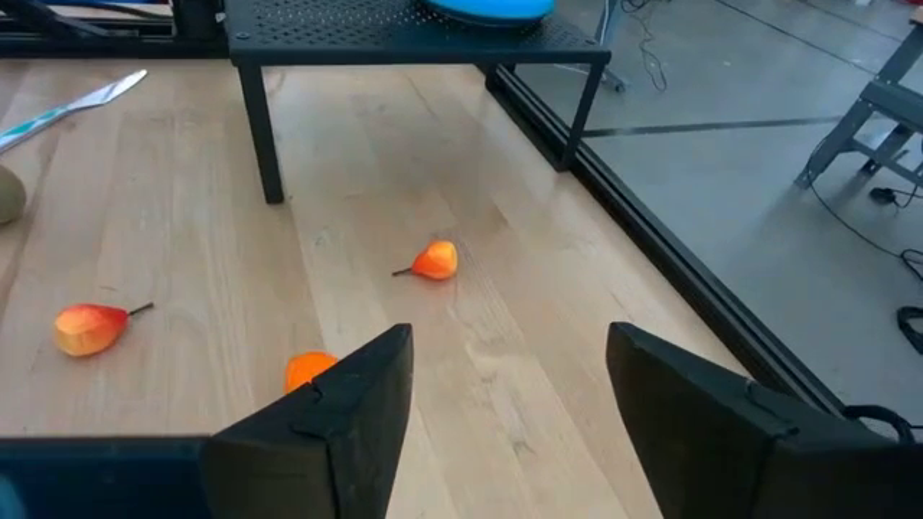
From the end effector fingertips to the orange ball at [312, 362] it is 7.7 in.
